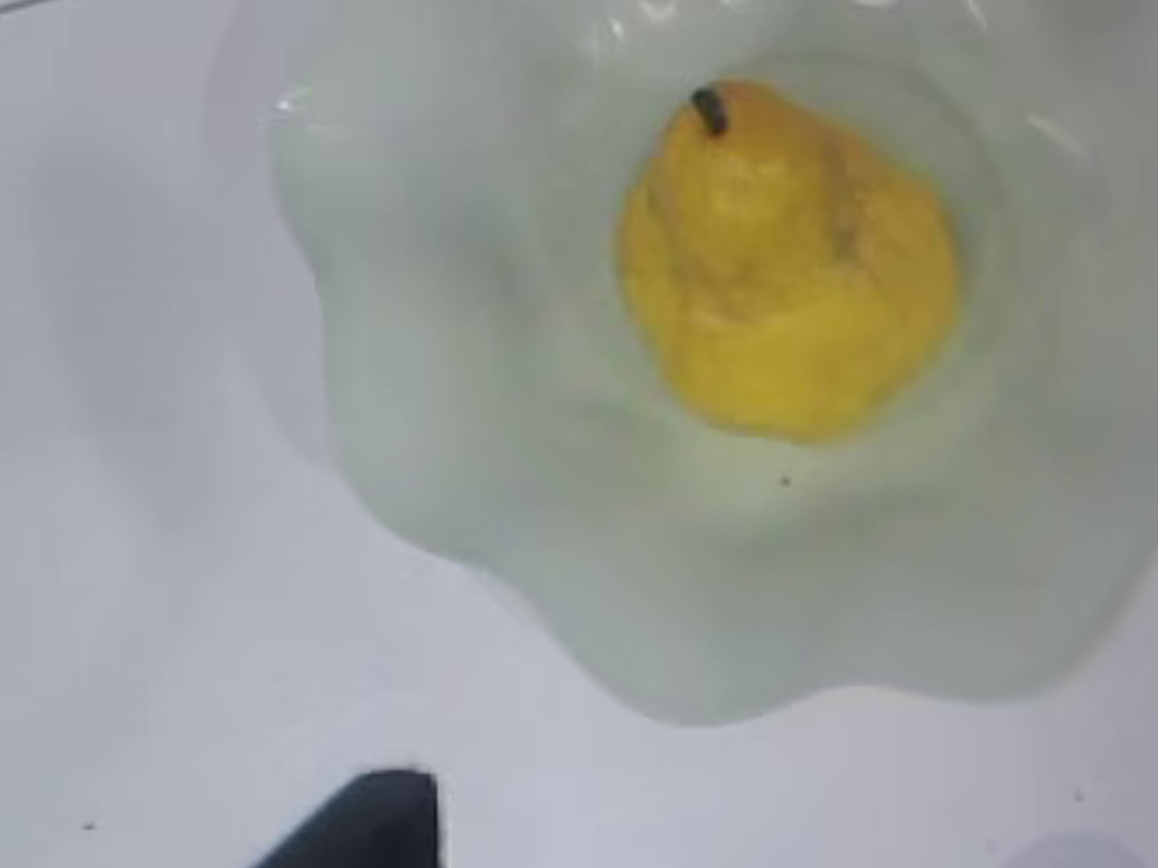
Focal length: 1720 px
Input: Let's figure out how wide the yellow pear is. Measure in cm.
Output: 7.0 centimetres.
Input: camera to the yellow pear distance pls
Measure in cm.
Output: 32.9 centimetres.
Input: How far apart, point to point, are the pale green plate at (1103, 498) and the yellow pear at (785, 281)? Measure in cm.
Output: 8.2 centimetres.
